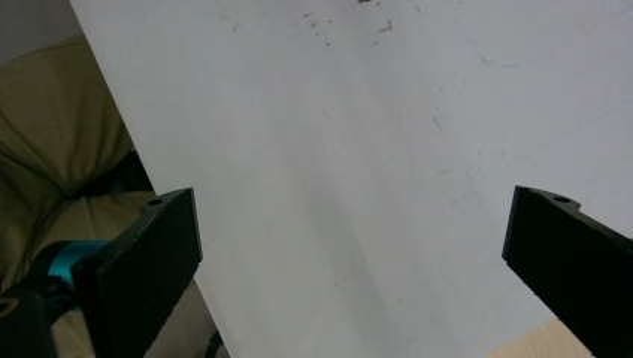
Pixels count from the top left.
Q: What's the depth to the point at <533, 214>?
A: ~85 millimetres
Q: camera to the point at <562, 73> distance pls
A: ~283 millimetres
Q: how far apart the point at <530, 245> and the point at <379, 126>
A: ~200 millimetres
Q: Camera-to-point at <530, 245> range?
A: ~86 millimetres
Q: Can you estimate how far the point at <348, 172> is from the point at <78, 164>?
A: ~391 millimetres
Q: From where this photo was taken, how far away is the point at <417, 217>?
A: ~268 millimetres
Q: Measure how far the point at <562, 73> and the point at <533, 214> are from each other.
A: ~273 millimetres
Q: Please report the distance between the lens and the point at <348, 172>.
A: ~272 millimetres
